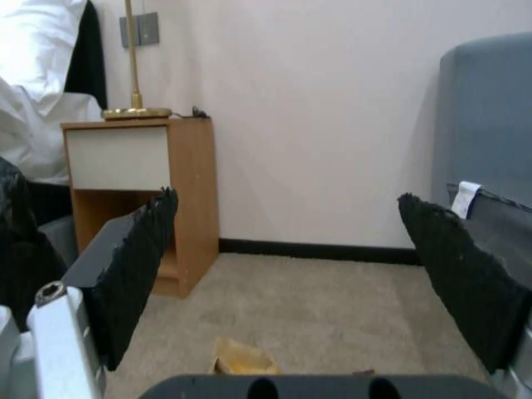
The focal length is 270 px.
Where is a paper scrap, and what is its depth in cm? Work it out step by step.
Position in the image: (241, 357)
Edges: (213, 355), (272, 358)
Apparent size = √((272 - 213)² + (358 - 355)²) = 59 px
Physical size ≈ 13.7 cm
Distance = focal length × physical size / apparent size = 270 × 13.7 / 59 = 62.7 cm
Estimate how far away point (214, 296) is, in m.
0.90
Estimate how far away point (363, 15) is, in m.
0.94
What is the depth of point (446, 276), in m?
0.09
